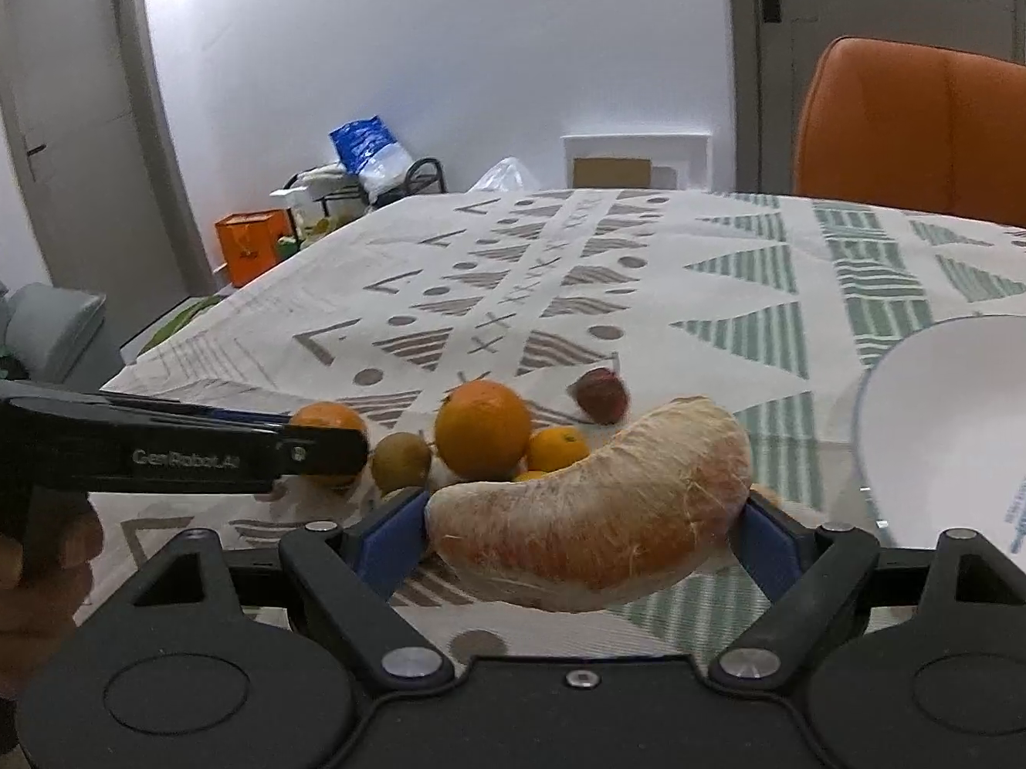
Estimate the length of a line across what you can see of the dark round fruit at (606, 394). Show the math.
True size ~ 2.2 cm
Opposite edges: (581, 412), (623, 383)
Size in pixels = sqrt((623 - 581)**2 + (412 - 383)**2) = 51 px
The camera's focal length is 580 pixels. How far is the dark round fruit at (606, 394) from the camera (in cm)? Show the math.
Depth = focal length * true size / size in pixels = 580 * 2.2 / 51 = 25.0 cm
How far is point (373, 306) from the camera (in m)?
0.37
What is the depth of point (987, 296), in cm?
31.3
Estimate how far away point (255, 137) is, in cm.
207.7
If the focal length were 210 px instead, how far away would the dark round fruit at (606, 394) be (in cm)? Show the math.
Depth = focal length * true size / size in pixels = 210 * 2.2 / 51 = 9.1 cm
